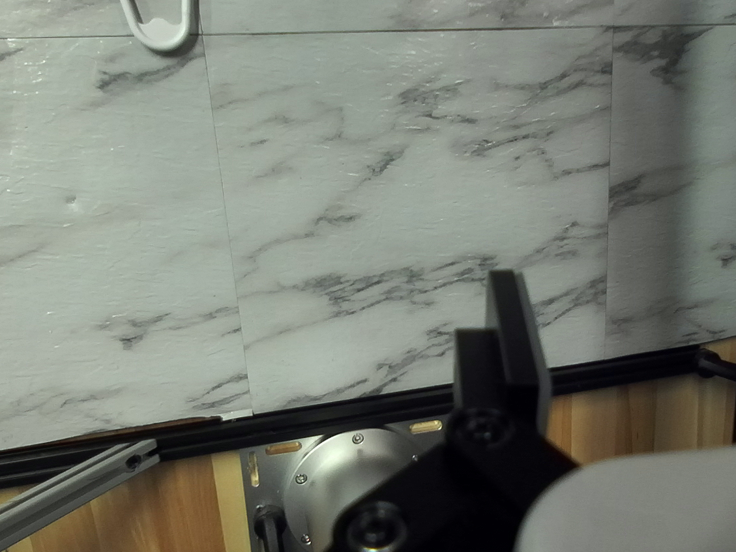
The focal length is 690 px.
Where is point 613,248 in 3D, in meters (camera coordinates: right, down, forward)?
(0.214, -0.024, 0.590)

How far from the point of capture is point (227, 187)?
510 mm

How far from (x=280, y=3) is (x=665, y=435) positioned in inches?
20.16

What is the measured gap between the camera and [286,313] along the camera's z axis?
54.0 cm

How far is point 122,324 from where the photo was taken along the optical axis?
51.6 cm

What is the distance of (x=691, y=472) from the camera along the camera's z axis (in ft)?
0.235

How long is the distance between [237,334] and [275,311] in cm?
3.3

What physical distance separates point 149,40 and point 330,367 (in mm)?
268

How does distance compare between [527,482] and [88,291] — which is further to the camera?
[88,291]

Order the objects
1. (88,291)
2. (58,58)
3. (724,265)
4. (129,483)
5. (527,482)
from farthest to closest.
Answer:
(724,265), (129,483), (88,291), (58,58), (527,482)

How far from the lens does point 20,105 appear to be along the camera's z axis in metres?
0.471

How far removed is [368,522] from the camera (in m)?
0.092

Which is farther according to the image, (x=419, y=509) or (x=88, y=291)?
(x=88, y=291)

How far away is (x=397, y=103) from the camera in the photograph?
522 mm

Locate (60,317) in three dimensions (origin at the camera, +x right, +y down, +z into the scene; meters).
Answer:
(-0.214, 0.030, 0.506)

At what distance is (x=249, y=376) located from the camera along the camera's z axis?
0.545 meters

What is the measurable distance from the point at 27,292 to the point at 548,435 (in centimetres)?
43.6

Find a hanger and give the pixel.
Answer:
(165,33)
